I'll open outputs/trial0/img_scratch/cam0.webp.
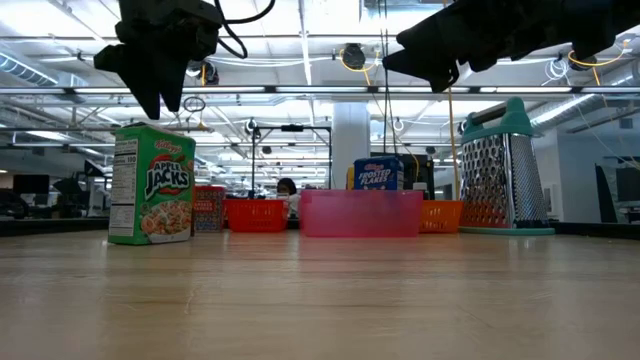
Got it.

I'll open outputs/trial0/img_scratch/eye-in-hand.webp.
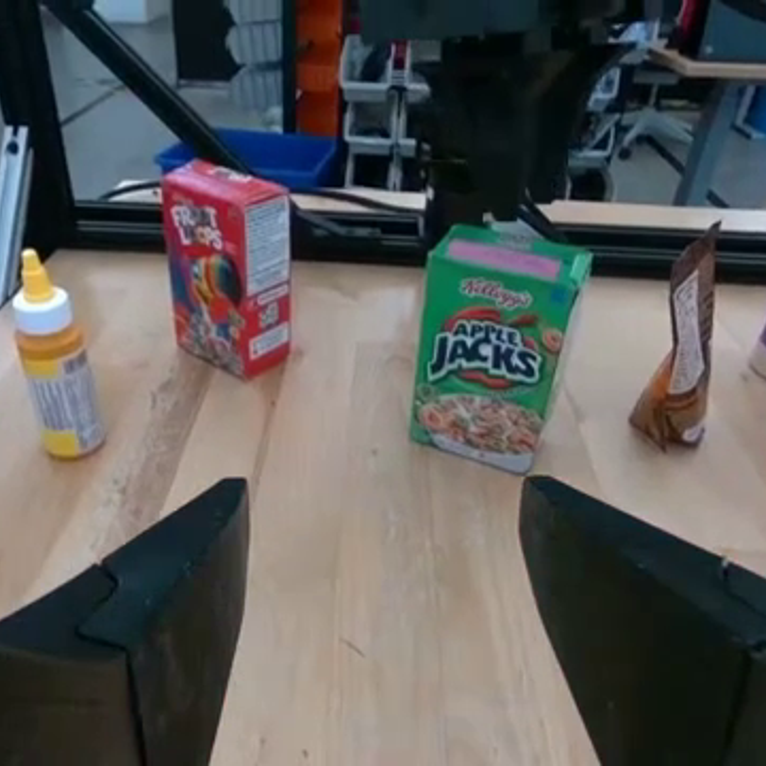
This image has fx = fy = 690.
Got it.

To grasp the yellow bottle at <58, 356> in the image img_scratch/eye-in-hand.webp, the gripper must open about 1.3 inches.
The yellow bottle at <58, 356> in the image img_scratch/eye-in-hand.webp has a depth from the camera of 14.0 inches.
